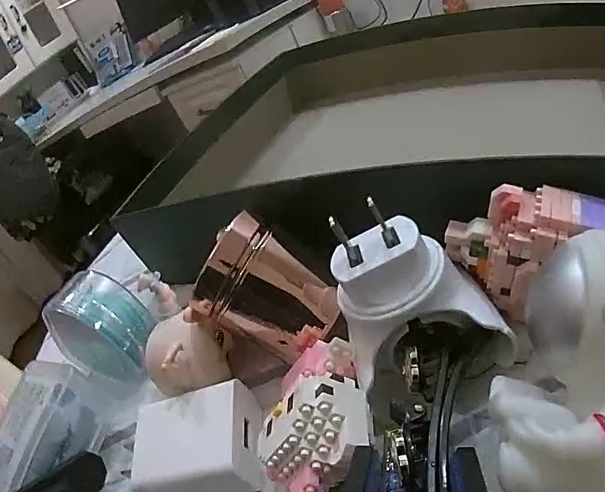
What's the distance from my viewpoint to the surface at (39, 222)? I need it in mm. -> 1580
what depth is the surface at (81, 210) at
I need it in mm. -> 1769
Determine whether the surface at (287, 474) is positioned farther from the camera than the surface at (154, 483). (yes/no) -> No
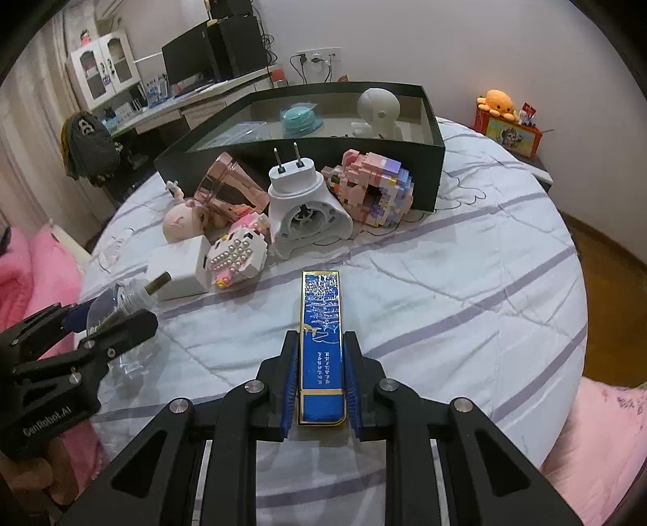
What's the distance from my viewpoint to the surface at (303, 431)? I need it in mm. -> 100
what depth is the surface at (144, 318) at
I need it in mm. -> 116
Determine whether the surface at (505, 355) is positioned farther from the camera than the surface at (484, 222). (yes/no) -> No
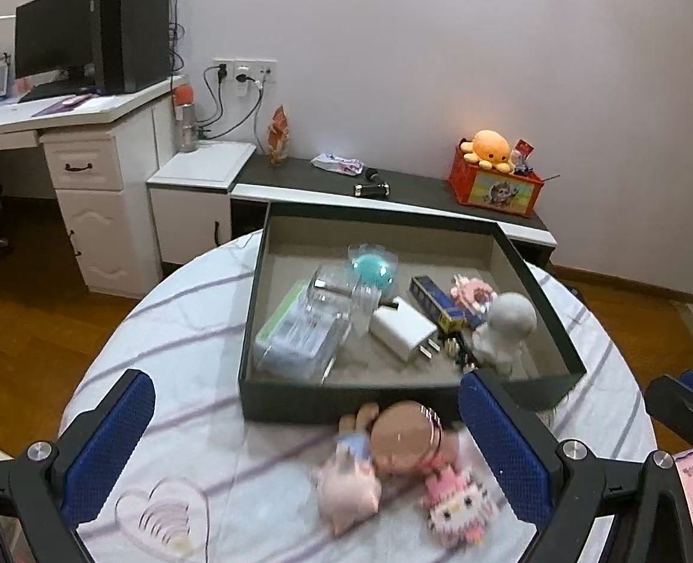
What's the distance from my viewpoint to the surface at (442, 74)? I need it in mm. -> 1188
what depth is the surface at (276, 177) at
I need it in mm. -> 1238
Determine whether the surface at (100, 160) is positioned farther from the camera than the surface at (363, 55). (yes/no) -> No
